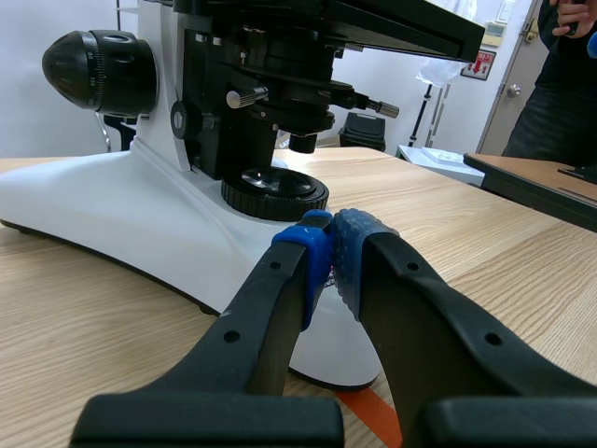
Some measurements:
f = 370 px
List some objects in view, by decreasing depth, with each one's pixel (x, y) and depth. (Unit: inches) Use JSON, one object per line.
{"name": "gray door", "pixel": [528, 58], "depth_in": 92.2}
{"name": "white and black microscope", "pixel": [198, 197], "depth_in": 8.7}
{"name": "orange tape strip", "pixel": [379, 416], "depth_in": 7.3}

